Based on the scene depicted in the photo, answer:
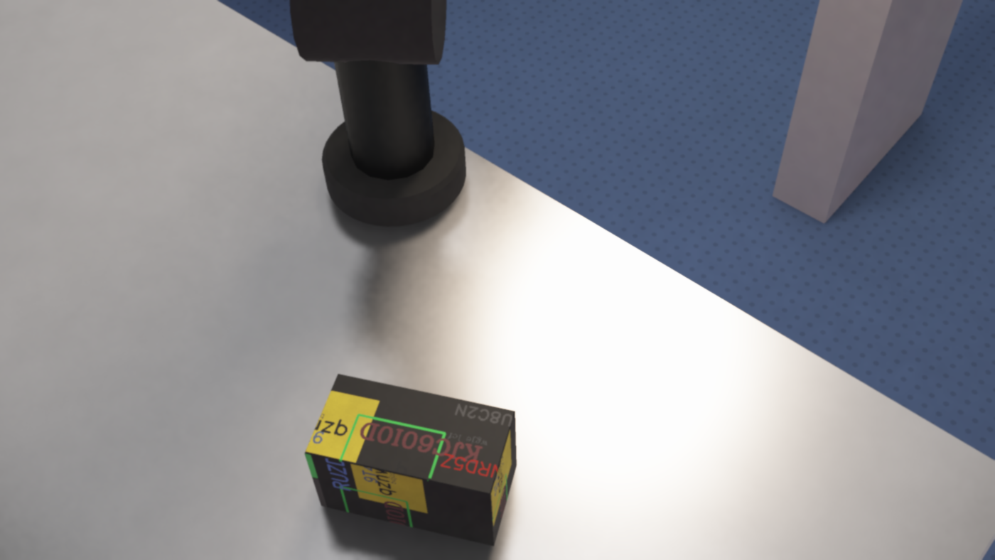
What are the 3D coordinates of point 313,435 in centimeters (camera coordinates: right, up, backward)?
(-12.5, -10.6, -75.5)

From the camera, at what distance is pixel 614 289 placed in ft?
3.039

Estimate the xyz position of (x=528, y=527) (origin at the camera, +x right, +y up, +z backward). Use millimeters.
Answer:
(22, -177, -793)

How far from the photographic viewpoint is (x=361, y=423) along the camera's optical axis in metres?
0.761

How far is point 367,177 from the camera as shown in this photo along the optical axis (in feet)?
3.173

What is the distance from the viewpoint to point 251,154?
1.039 meters

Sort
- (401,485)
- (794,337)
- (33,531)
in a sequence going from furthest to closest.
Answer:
(794,337)
(33,531)
(401,485)

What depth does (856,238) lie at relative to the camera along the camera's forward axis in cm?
215.5

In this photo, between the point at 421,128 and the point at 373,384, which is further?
the point at 421,128

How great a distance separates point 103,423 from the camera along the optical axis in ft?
2.811

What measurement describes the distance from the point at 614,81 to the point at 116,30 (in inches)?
57.77

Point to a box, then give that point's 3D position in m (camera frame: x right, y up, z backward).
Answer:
(413, 458), at (-0.056, -0.120, -0.742)

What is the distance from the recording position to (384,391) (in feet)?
2.548

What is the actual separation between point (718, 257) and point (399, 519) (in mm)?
1448

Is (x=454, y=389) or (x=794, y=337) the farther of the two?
(x=794, y=337)

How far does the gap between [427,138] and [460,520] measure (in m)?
0.347

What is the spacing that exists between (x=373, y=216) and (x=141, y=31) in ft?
1.265

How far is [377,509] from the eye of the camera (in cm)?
78.6
